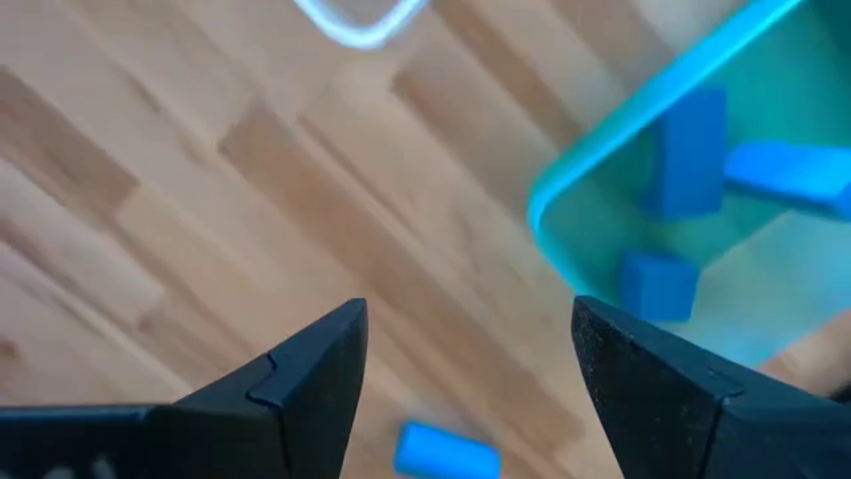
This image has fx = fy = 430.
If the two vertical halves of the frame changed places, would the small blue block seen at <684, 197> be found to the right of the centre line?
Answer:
No
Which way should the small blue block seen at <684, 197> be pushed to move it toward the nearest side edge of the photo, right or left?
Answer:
Right
